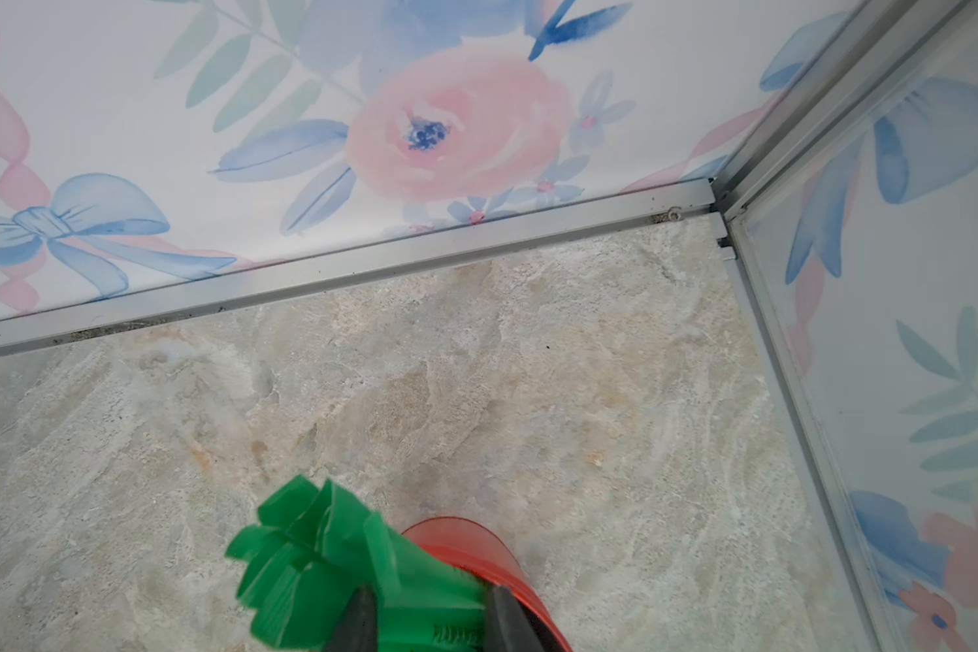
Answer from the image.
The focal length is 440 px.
1. Side of the metal strip at (569,222) with respect to the end effector: left or right?
Right.
2. Tell me whether the jaws would still fall short of the metal strip at (569,222) once pushed 70 centimeters along their axis. Answer yes or no.
No.
